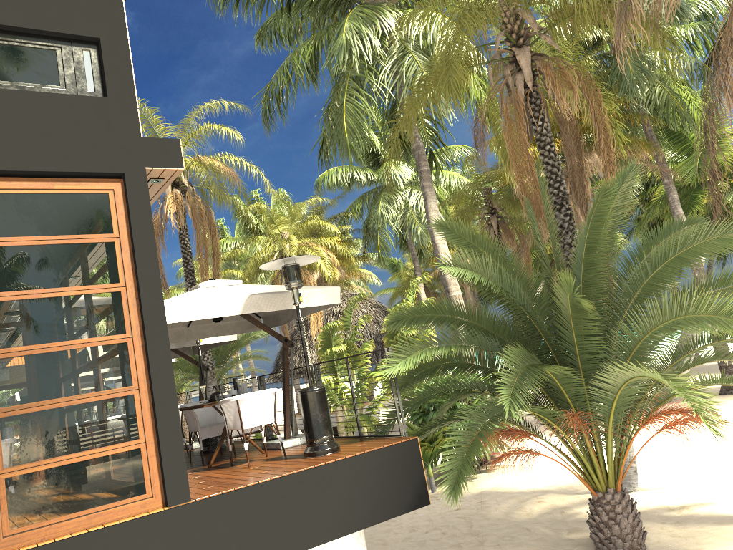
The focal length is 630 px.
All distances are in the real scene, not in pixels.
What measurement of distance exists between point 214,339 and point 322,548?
501cm

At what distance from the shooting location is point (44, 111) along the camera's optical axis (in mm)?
5476

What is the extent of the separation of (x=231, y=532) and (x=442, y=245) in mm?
10649

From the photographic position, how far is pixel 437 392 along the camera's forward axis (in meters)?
7.80

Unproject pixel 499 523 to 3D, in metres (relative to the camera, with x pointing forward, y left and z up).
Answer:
(9.37, -1.96, -3.84)

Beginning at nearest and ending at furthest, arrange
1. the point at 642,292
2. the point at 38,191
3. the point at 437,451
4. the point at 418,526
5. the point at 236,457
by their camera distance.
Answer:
the point at 38,191
the point at 642,292
the point at 236,457
the point at 418,526
the point at 437,451

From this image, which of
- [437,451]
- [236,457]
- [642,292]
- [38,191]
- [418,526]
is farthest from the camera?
[437,451]

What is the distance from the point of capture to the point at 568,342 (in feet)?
26.2

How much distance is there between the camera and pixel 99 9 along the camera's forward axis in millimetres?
5967

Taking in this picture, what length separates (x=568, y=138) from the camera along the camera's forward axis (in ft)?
36.8

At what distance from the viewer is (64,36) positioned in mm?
5779

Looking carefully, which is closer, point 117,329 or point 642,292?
point 117,329

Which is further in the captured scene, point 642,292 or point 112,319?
point 642,292

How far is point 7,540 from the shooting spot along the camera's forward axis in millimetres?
4675

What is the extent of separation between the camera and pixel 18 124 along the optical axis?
533 cm

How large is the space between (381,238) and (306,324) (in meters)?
7.45

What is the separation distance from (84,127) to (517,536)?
7.25 meters

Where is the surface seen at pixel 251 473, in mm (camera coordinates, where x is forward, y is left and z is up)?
(6421, 1162, -2125)

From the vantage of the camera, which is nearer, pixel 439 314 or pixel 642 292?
pixel 642 292

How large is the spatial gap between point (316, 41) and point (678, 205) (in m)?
13.0

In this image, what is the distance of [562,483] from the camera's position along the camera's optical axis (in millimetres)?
11026

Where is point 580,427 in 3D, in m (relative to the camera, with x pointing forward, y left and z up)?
(7.46, -2.52, -1.94)

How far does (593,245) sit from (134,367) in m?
4.97
